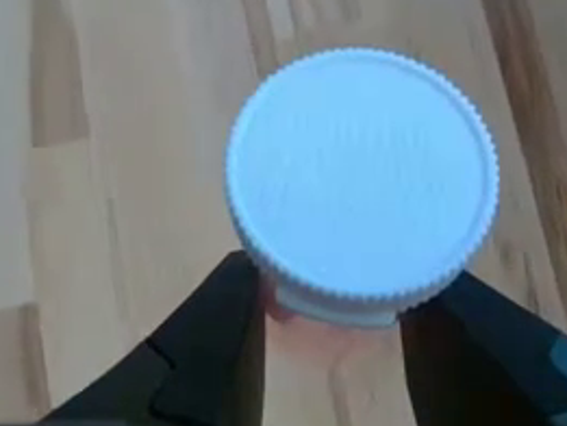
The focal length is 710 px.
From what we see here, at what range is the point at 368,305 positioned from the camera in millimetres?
68

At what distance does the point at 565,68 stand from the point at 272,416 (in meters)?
0.182

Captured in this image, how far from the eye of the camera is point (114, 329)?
12.38 inches

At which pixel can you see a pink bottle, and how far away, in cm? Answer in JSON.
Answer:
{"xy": [363, 190], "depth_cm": 7.0}

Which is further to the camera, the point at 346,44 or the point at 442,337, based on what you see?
the point at 346,44

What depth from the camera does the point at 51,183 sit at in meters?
0.326

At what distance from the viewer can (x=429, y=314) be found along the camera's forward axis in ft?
0.290

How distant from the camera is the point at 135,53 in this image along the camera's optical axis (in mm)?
319

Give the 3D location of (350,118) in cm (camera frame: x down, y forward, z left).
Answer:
(-1.0, 7.2, -0.7)

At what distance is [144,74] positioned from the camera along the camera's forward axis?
0.317 metres

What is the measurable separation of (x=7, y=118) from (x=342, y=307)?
0.996 ft

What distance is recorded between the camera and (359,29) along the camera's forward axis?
29.4 centimetres

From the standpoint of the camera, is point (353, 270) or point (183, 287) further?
point (183, 287)

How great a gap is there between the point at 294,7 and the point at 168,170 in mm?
91

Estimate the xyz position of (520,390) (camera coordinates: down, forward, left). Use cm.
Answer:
(1.6, 6.6, -2.1)

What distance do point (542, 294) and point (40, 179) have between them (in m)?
0.225

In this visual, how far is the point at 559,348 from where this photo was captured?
0.074 meters

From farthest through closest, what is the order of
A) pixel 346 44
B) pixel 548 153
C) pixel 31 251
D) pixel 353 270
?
pixel 31 251
pixel 346 44
pixel 548 153
pixel 353 270
